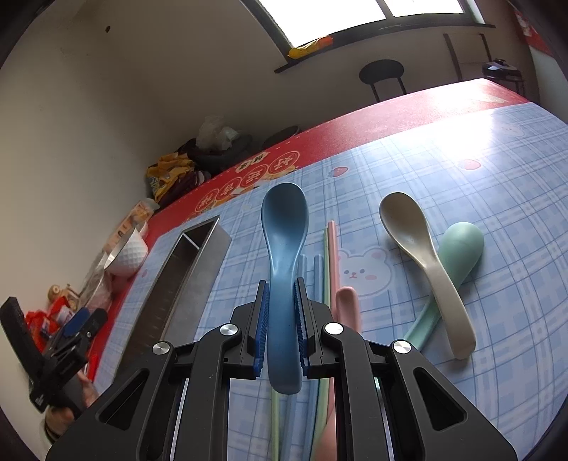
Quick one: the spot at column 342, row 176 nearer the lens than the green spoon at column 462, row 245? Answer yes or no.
No.
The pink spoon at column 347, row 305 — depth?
0.143m.
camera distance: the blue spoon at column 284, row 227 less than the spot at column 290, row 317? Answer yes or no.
No.
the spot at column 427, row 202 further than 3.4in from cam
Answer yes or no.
Yes.
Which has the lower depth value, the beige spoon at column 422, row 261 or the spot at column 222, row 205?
The beige spoon at column 422, row 261.
